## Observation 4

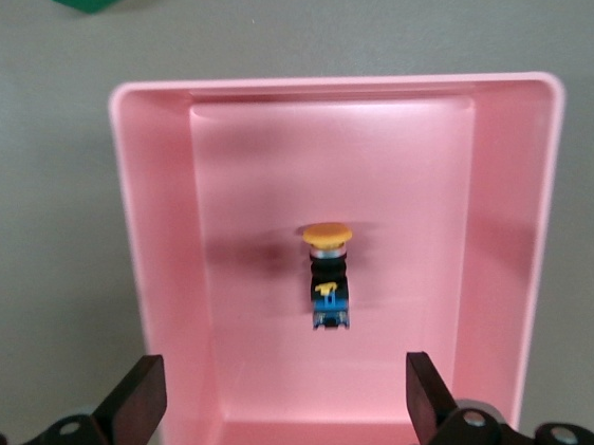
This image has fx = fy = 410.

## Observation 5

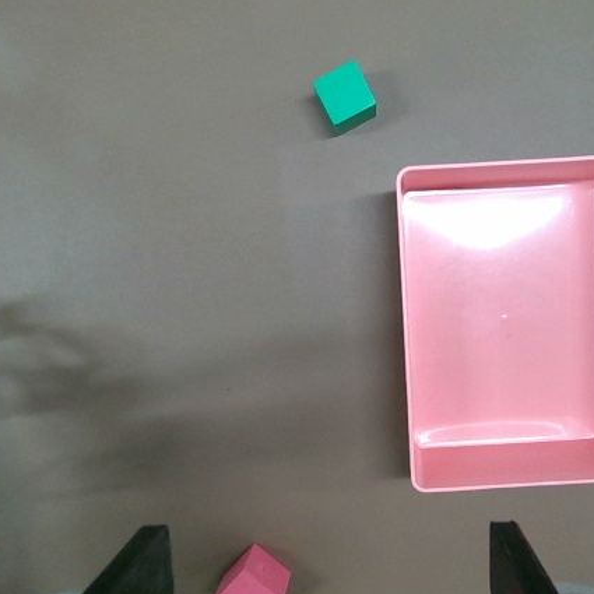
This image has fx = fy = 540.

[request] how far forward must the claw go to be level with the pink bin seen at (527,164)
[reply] 36.6 cm.
